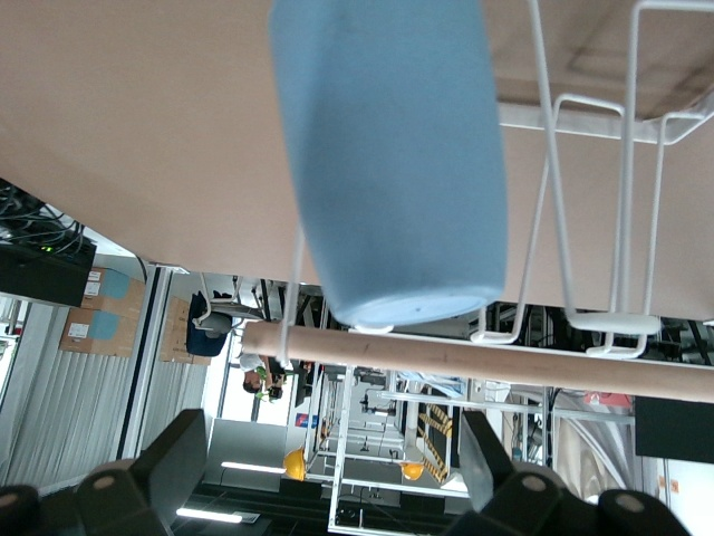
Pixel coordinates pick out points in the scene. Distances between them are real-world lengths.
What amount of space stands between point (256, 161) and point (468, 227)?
323 millimetres

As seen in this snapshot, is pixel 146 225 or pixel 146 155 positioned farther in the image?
pixel 146 225

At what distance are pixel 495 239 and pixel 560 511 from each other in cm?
6.9

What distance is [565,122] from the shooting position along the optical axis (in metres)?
0.29

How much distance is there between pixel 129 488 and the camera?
106 mm

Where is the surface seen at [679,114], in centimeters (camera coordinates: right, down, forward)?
(19.3, -9.6, 25.9)

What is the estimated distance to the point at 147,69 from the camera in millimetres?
289

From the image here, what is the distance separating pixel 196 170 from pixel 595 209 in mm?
395

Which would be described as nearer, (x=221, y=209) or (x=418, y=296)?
(x=418, y=296)

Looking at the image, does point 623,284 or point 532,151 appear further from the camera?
point 532,151

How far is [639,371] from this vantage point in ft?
0.57

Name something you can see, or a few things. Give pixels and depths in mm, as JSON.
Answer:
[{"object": "wooden rod", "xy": [479, 359], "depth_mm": 174}, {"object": "cup", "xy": [389, 156], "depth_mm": 116}]

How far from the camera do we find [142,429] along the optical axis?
0.83 m

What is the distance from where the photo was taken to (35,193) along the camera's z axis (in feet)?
1.80

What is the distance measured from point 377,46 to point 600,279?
2.096 ft

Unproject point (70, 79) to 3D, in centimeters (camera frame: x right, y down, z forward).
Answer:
(-20.9, -13.9, 30.8)

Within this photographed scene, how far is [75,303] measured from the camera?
774mm

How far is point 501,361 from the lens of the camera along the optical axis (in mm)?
174
